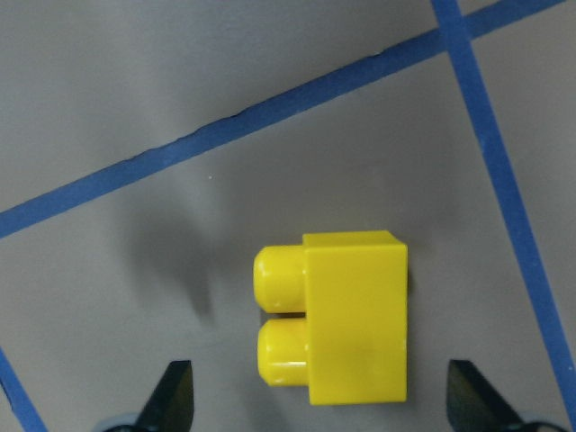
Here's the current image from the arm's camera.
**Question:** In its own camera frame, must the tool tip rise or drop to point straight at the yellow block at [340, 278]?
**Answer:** Up

